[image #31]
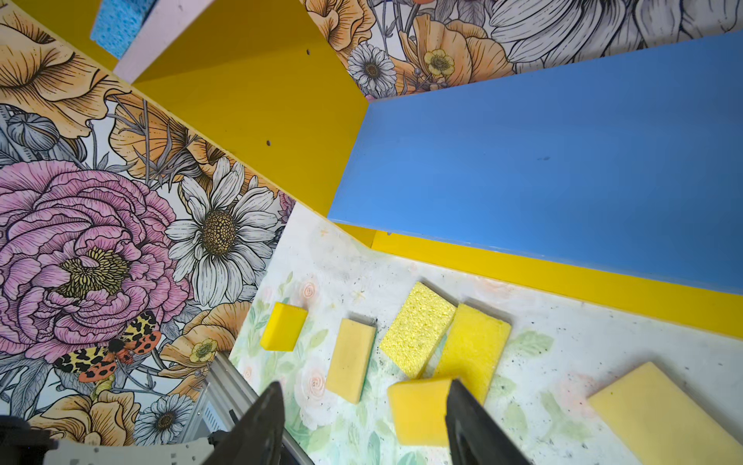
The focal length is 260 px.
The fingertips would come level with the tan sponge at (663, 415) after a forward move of 8.6 centimetres.
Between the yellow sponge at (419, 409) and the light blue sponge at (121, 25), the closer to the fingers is the light blue sponge.
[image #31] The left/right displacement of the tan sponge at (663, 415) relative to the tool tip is 28.3 centimetres to the right.
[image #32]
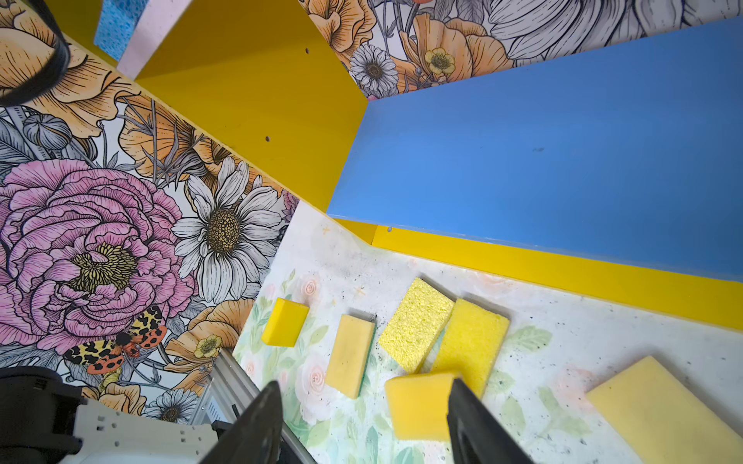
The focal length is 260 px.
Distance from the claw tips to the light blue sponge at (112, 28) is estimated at 28.7 centimetres.
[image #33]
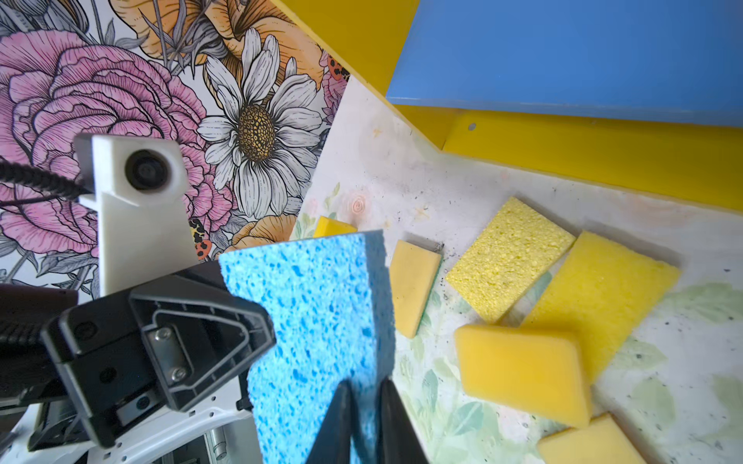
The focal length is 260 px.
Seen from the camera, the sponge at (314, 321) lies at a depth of 9.7 centimetres.
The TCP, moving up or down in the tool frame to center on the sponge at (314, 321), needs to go 2.0 centimetres up.
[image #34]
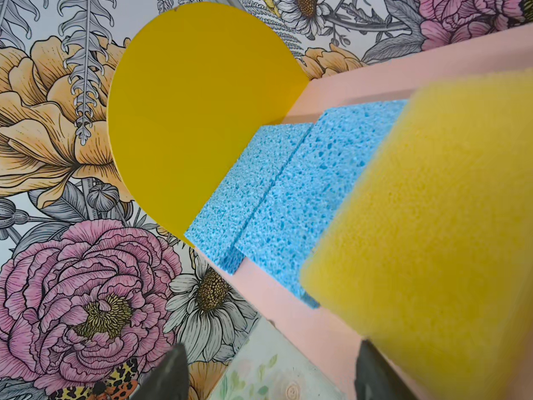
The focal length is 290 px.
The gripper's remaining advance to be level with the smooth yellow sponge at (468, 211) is 1.9 centimetres.
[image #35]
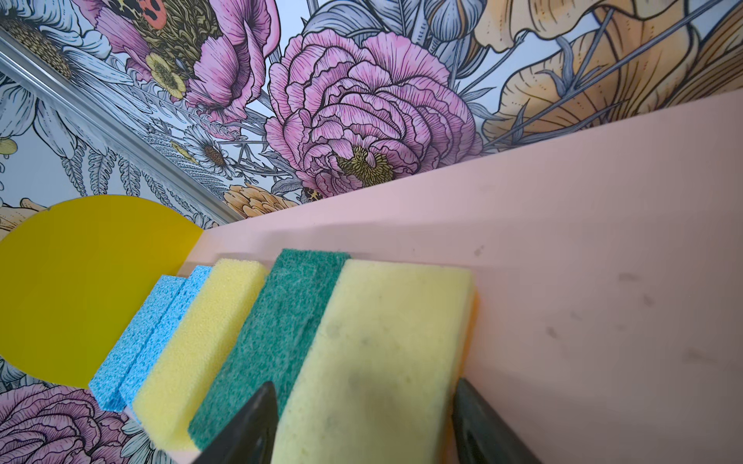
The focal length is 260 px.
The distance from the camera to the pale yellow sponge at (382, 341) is 11.0 centimetres.
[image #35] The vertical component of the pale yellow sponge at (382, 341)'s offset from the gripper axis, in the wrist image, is 0.4 centimetres up.
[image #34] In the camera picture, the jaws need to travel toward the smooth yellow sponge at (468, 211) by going up.
